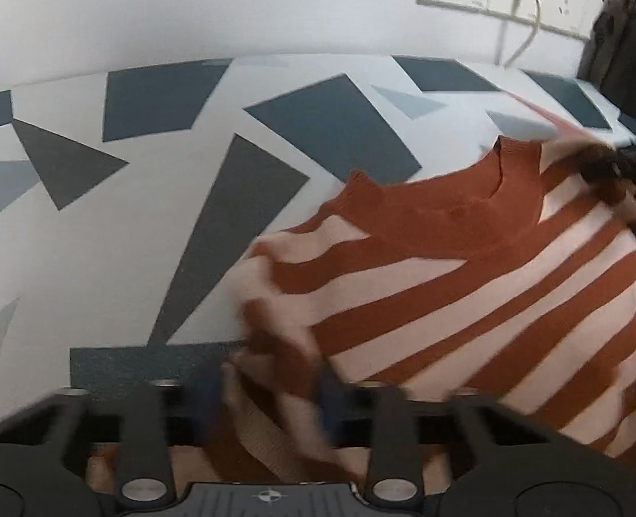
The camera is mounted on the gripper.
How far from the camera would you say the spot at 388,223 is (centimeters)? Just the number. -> 20.3
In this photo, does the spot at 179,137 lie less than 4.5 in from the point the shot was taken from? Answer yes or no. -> no
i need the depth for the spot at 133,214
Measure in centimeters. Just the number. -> 21.3
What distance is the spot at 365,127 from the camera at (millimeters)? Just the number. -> 294
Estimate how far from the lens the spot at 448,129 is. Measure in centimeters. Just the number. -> 31.0
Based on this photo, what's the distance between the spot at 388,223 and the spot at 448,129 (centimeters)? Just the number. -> 15.1
